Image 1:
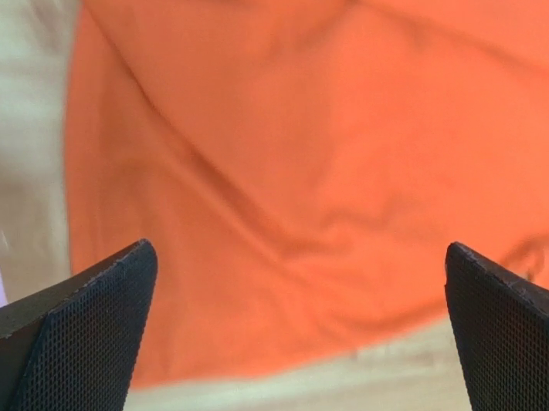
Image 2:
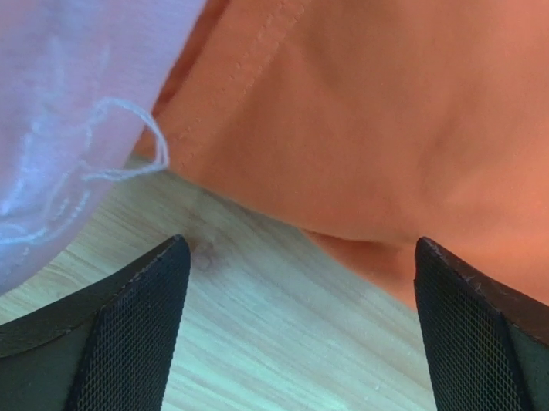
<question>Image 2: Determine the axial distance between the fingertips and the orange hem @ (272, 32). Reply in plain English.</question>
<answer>About 1.6 in along the axis.</answer>
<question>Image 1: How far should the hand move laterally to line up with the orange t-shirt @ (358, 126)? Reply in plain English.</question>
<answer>About 1.5 in right.</answer>
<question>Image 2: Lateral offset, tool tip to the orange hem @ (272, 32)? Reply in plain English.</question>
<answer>My estimate is 0.3 in left.</answer>
